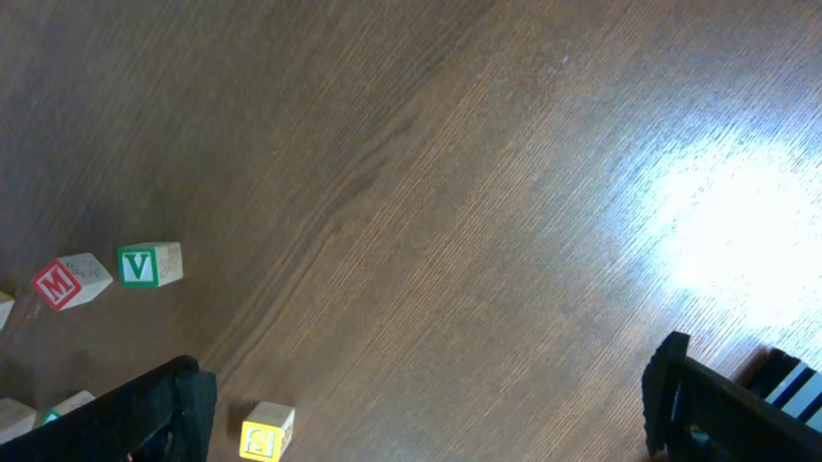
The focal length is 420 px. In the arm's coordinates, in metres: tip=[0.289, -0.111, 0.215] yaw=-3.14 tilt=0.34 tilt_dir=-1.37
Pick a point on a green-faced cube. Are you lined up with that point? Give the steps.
Green-faced cube: at (149, 262)
Where the gripper would land: (428, 247)
Error right in the picture ≈ -0.203 m
Error up in the picture ≈ -0.010 m
Picture right, in the arm's axes = (cos(yaw), sin(yaw)) = (cos(-3.14), sin(-3.14)) = (-1.000, -0.002)
Picture up, in the arm's axes = (-sin(yaw), cos(yaw)) = (0.002, -1.000)
Move = error right × picture right + error up × picture up = -0.203 × (-1.000, -0.002) + (-0.010) × (0.002, -1.000) = (0.203, 0.010) m
New position = tip + move = (0.289, -0.111) + (0.203, 0.010) = (0.492, -0.101) m
Distance to move = √(0.203² + 0.010²) = 0.203 m
Lined up (within 0.02 m)? 0.203 ≥ 0.02, so no
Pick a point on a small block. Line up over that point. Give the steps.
Small block: at (69, 282)
Where the gripper would land: (428, 247)
Error right in the picture ≈ -0.268 m
Error up in the picture ≈ -0.027 m
Picture right, in the arm's axes = (cos(yaw), sin(yaw)) = (cos(-3.14), sin(-3.14)) = (-1.000, -0.002)
Picture up, in the arm's axes = (-sin(yaw), cos(yaw)) = (0.002, -1.000)
Move = error right × picture right + error up × picture up = -0.268 × (-1.000, -0.002) + (-0.027) × (0.002, -1.000) = (0.268, 0.028) m
New position = tip + move = (0.289, -0.111) + (0.268, 0.028) = (0.557, -0.083) m
Distance to move = √(0.268² + 0.028²) = 0.269 m
Already lined up (within 0.02 m)? 0.269 ≥ 0.02, so no
